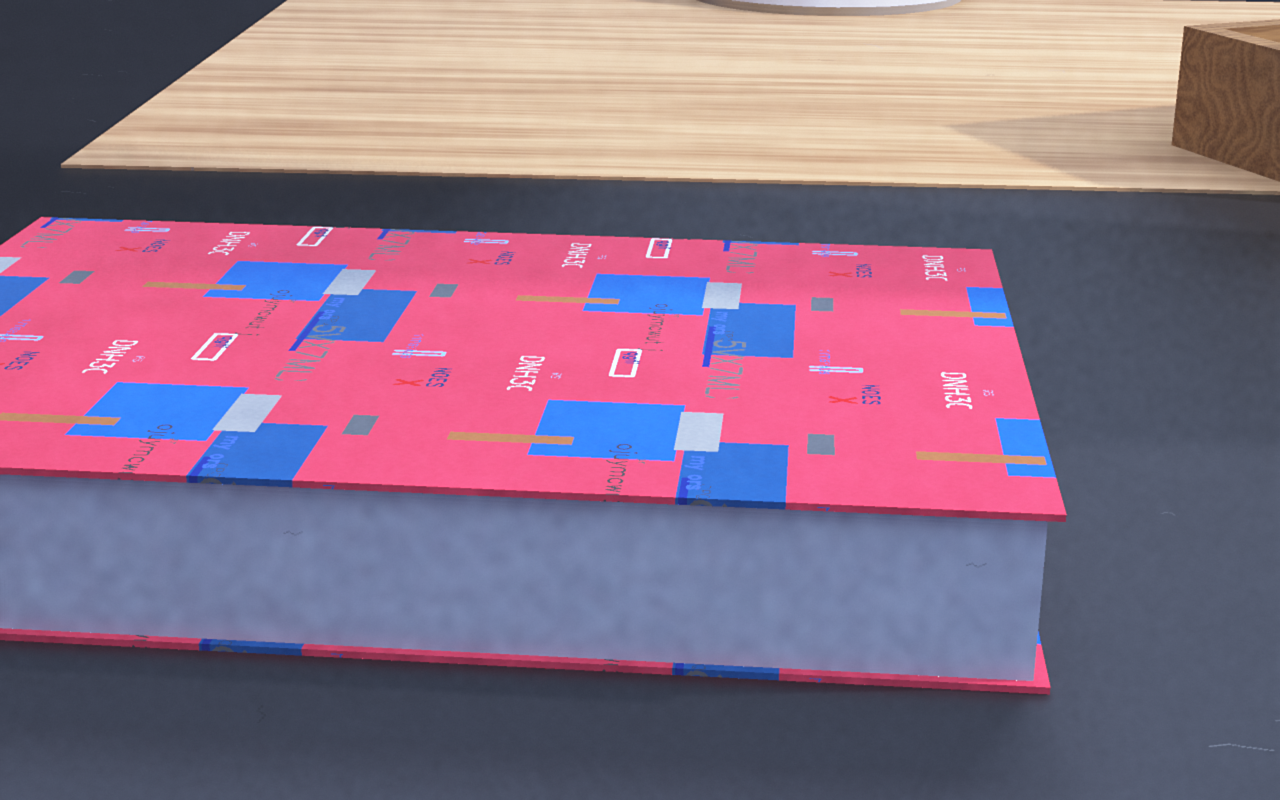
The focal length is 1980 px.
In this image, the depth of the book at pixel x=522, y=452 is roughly 10.4 inches.
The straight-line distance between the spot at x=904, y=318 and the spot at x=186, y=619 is 4.9 inches.
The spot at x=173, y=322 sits 12.4 inches from the camera.
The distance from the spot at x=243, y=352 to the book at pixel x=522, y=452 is 2.4 inches.
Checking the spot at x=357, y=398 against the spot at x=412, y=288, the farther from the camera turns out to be the spot at x=412, y=288.
